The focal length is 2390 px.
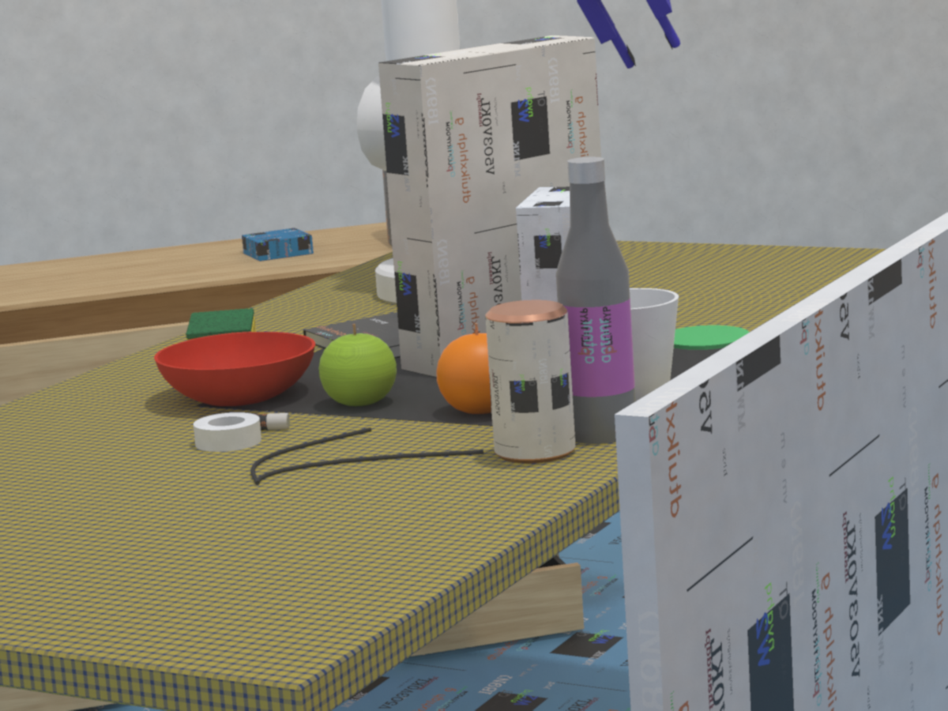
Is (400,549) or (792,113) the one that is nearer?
(400,549)

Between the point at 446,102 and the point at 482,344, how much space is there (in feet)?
0.83

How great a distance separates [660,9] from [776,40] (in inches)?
101.10

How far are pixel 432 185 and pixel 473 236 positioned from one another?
0.07 m

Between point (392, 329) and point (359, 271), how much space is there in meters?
0.38

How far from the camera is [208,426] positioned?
2.03 metres

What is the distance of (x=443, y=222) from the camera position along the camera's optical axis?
2192mm

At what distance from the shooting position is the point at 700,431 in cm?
136.4

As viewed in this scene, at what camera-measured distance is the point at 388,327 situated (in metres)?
2.39

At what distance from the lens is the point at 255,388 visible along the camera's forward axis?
2.14m

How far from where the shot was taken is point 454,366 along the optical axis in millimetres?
2051

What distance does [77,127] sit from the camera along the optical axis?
4976mm

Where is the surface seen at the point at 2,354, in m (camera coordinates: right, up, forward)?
(-0.595, 0.002, 3.013)

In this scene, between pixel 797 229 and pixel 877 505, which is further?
pixel 797 229

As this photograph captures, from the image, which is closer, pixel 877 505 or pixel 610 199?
pixel 877 505

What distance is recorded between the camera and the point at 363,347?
2.11 metres

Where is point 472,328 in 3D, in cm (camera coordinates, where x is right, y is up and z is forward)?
(-0.1, 2.5, 223.2)
